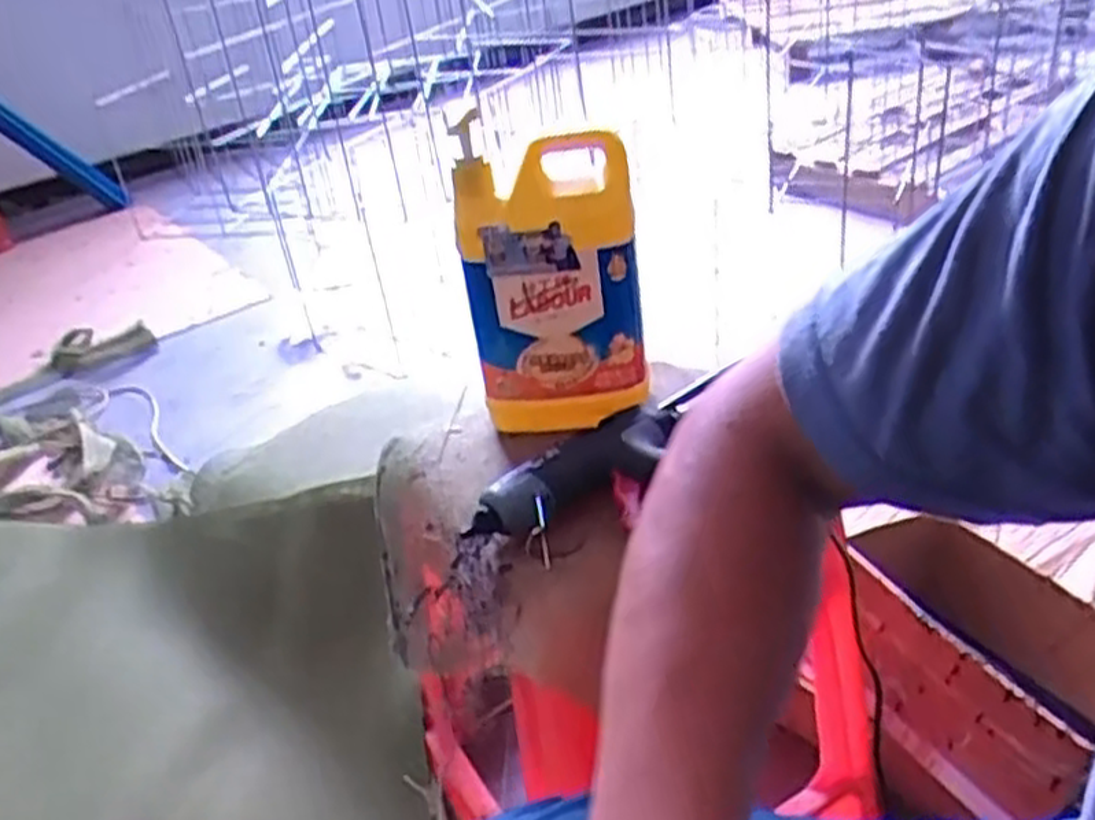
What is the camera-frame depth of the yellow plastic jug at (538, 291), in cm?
78.7
